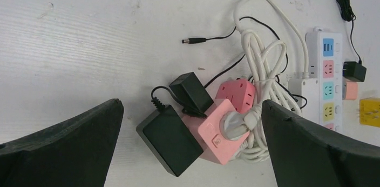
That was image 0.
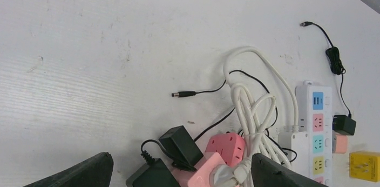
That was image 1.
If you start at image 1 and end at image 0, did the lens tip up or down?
Down.
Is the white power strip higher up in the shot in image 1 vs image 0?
No.
